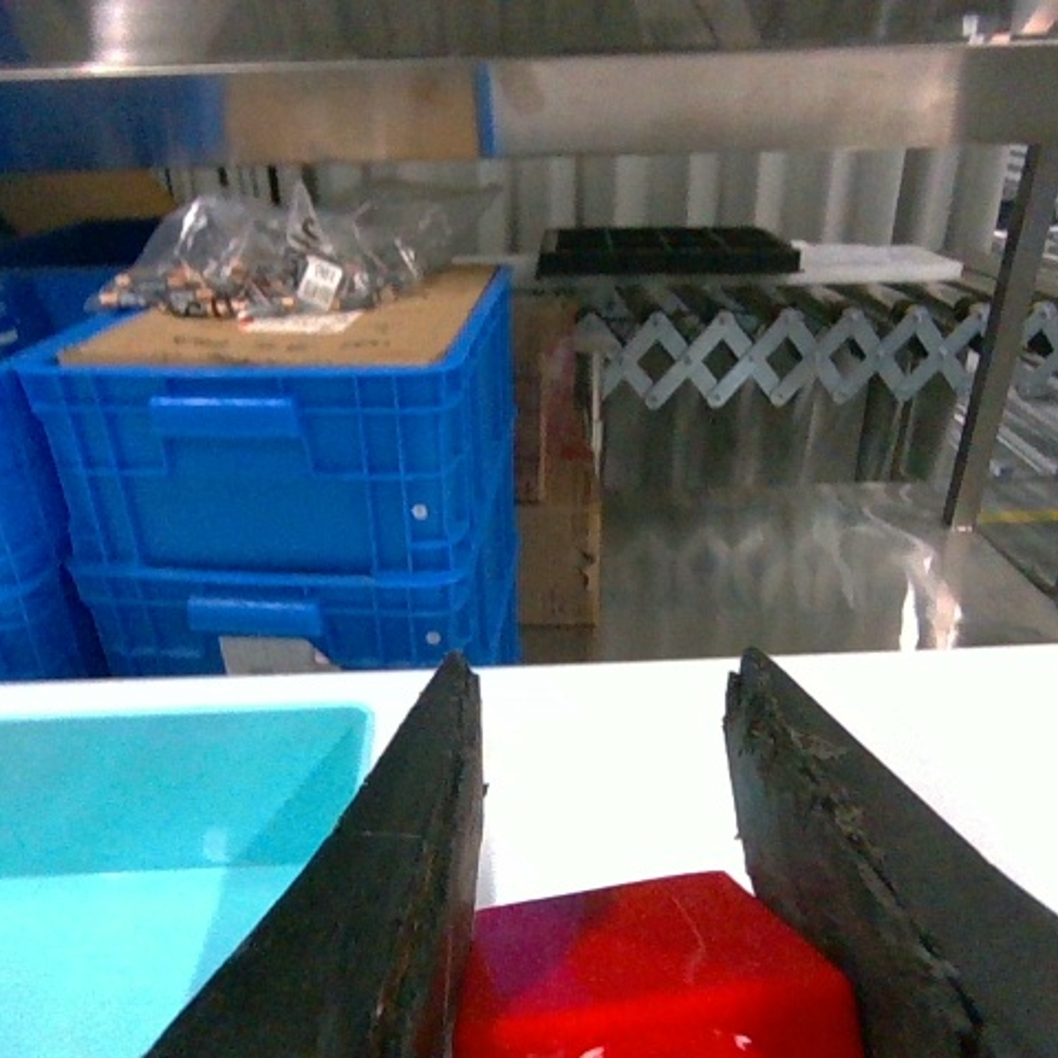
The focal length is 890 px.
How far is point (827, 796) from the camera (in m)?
0.075
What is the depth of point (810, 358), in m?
1.509
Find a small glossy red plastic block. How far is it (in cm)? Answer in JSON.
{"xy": [653, 970], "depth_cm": 7.2}
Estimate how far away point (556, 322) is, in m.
1.077
